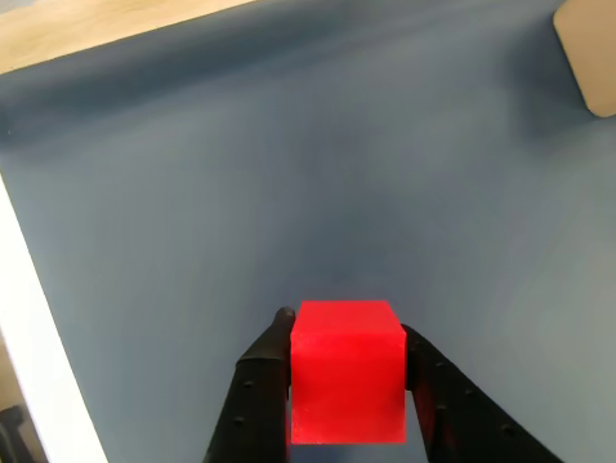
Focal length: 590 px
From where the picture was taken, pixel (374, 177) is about 23 cm away.
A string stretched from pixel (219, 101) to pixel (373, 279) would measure 9 cm.
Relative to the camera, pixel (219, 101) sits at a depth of 22 cm.
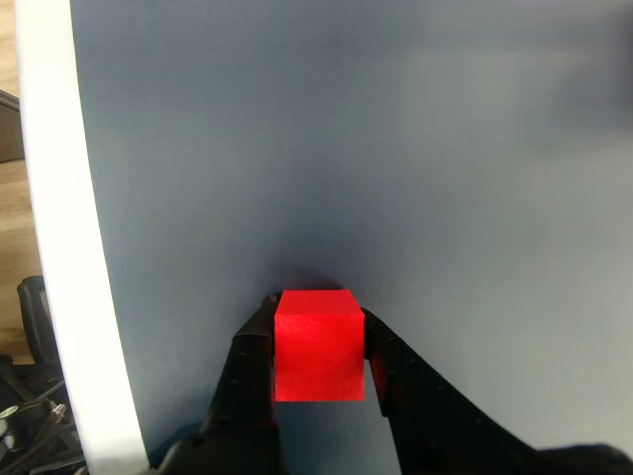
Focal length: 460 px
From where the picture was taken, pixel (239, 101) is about 15 cm away.
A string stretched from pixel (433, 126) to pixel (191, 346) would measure 12 cm.
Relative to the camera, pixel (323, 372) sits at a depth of 12 cm.
